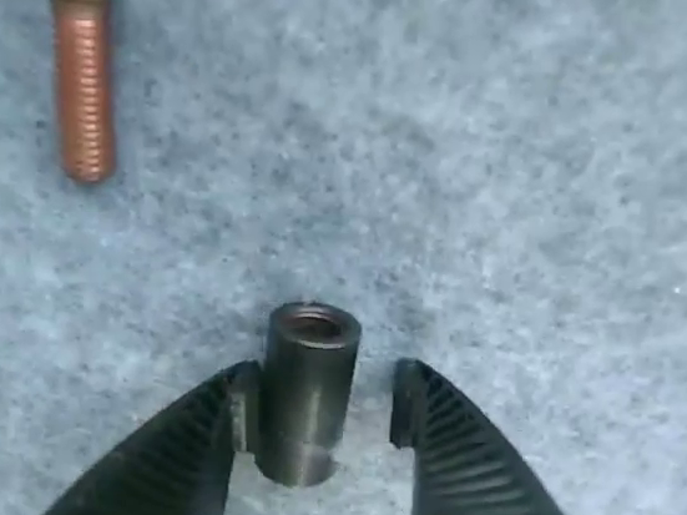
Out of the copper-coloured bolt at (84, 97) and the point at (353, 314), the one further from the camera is the point at (353, 314).
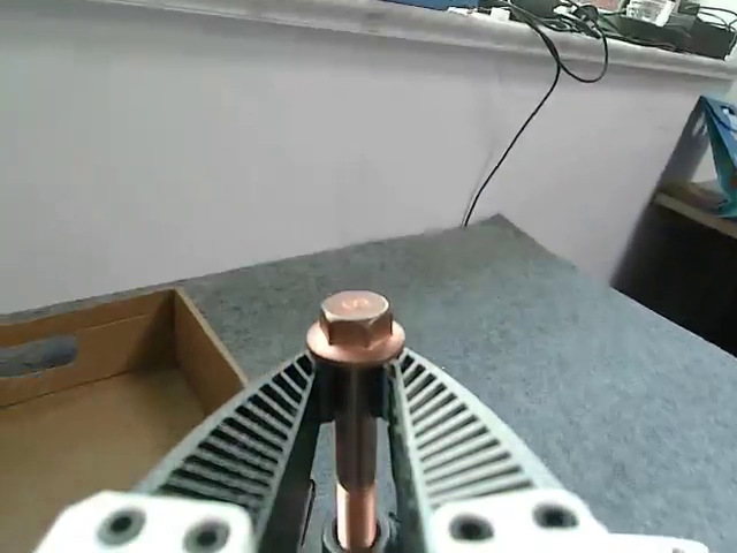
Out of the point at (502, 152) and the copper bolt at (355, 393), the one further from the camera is the point at (502, 152).
